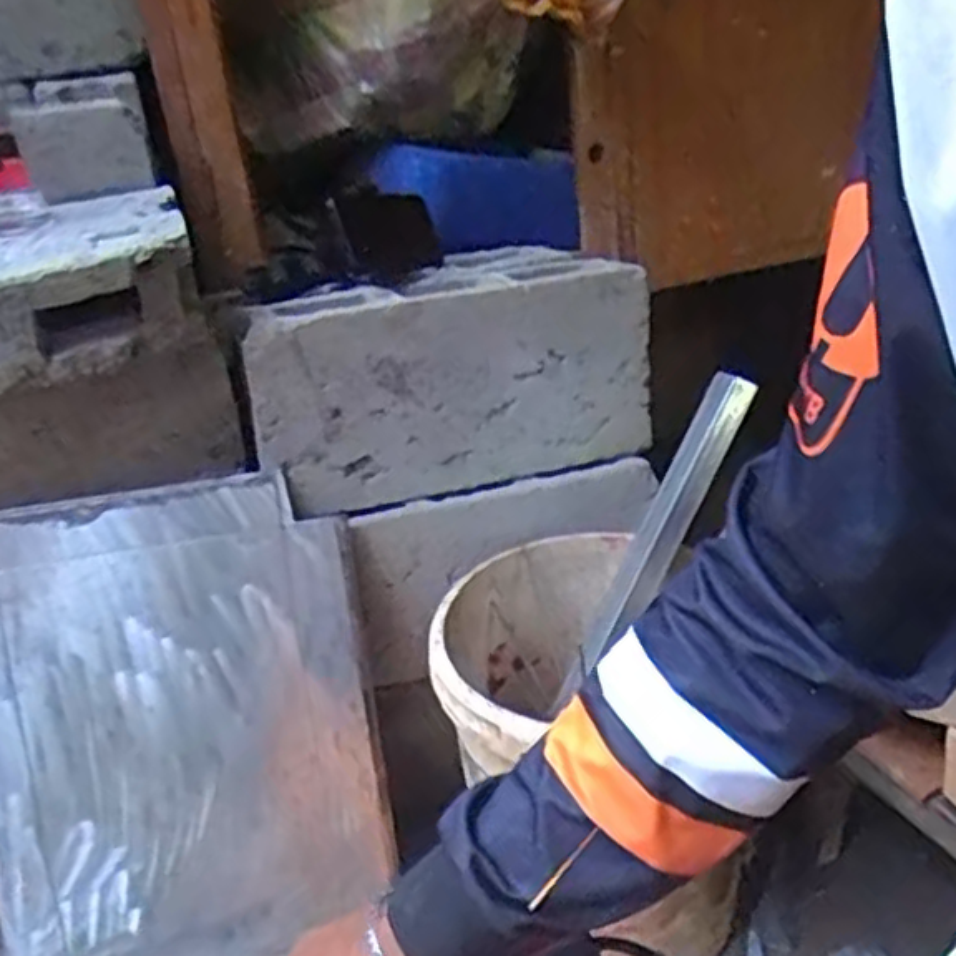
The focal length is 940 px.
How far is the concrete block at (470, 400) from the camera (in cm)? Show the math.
Edges: (251, 415), (649, 335)
Actual size: about 40.9 cm
Size in pixels = sqrt((649 - 251)^2 + (415 - 335)^2) = 406 px
Distance from the camera = focal length * actual size / size in pixels = 940 * 40.9 / 406 = 94.7 cm
